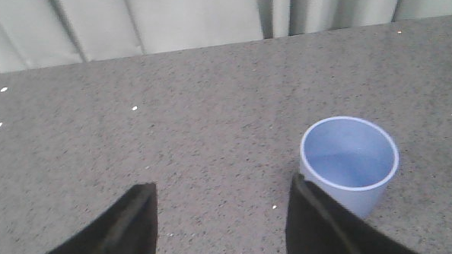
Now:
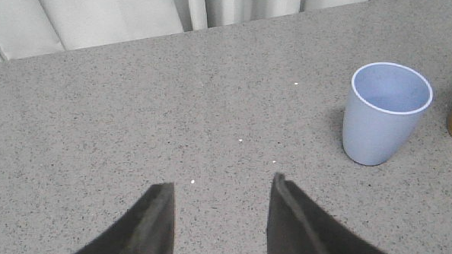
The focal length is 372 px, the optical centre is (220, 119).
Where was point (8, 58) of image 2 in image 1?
[89, 59]
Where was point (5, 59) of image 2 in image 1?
[86, 60]
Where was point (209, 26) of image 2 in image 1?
[291, 34]
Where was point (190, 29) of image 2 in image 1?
[270, 36]
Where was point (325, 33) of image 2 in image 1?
[423, 46]
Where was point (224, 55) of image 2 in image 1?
[307, 67]
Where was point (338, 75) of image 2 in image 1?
[441, 96]
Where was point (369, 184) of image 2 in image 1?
out of view
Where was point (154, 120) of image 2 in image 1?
[232, 134]
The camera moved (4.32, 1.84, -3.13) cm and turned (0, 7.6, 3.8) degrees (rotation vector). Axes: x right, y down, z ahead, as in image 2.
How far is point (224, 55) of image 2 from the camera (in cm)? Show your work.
Same point in image 1: (307, 67)
Lens distortion: small
With the camera's turn undone = (307, 67) rotated by (0, -7.6, -3.8) degrees = (253, 64)
Disparity in x = 253 - 224 = 29 px
Pixels from centre = 253 - 220 = 33 px
Depth = (focal length · move right - pixels from centre · move ahead) / disparity = (372 · 4.32 - 33 · (-3.13)) / 29 = (1607.04 - (-103.29)) / 29 = 1710.33 / 29 = 59.0 cm
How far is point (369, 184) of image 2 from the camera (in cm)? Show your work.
Same point in image 1: out of view, so can't triangulate
Depth ≈ 42.9 cm
